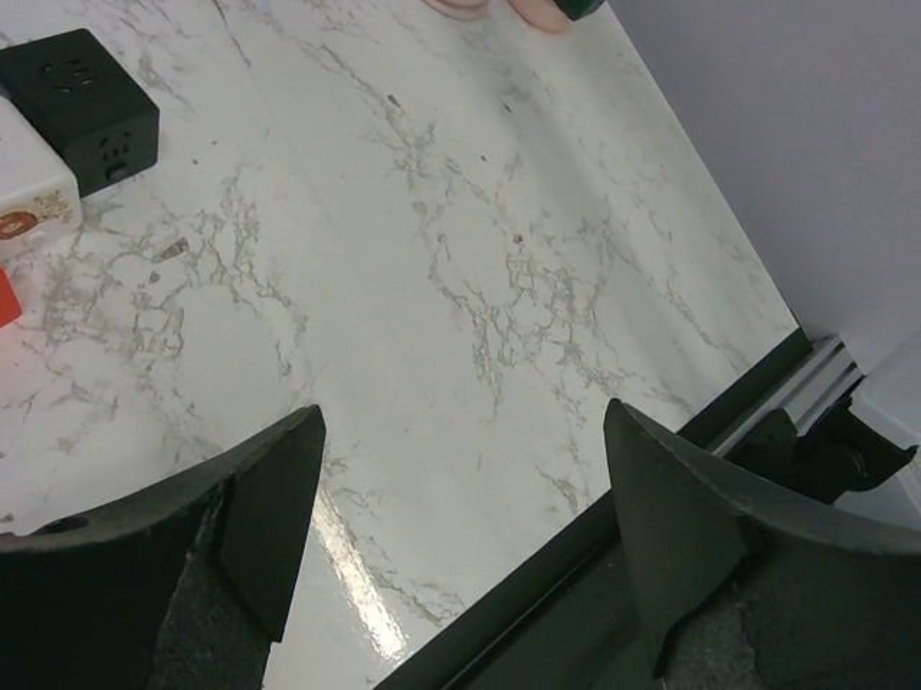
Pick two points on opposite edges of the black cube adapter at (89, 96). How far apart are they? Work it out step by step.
Actual size ≈ 5.9 cm
Opposite edges: (40, 134), (124, 71)
Size in the image = √((124 - 40)² + (134 - 71)²) = 105 px
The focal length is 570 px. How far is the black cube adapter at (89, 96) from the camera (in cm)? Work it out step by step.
Depth = focal length × actual size / size in the image = 570 × 5.9 / 105 = 32.0 cm
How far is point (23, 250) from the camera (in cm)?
31.4
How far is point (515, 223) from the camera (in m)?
0.516
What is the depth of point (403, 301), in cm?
43.1
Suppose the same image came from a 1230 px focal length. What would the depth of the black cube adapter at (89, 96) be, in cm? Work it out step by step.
Depth = focal length × actual size / size in the image = 1230 × 5.9 / 105 = 69.1 cm
